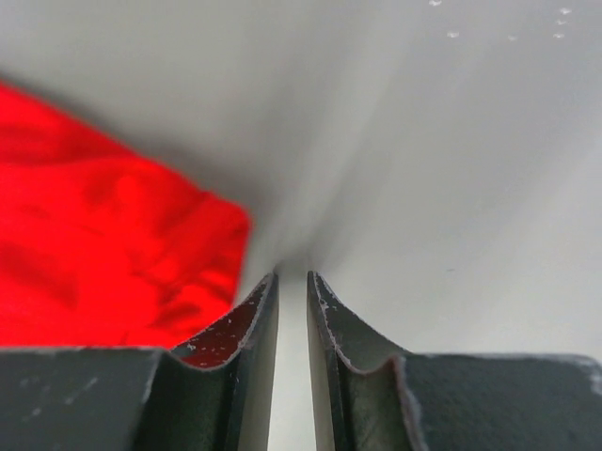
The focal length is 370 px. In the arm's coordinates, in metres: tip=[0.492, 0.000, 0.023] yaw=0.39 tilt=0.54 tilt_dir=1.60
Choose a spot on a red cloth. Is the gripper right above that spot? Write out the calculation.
Red cloth: at (119, 254)
Where the gripper would land: (289, 273)
Gap right in the image ≈ -0.055 m
Gap up in the image ≈ 0.028 m
Image right, in the arm's axes = (cos(yaw), sin(yaw)) = (cos(0.39), sin(0.39)) = (0.925, 0.380)
Image up, in the arm's axes = (-sin(yaw), cos(yaw)) = (-0.380, 0.925)
Move = gap right × image right + gap up × image up = -0.055 × (0.925, 0.380) + 0.028 × (-0.380, 0.925) = (-0.062, 0.005) m
Goal = tip + move = (0.492, 0.000) + (-0.062, 0.005) = (0.430, 0.005) m
Distance to move = √((-0.062)² + 0.005²) = 0.062 m
Lined up (within 0.02 m)? 0.062 ≥ 0.02, so no
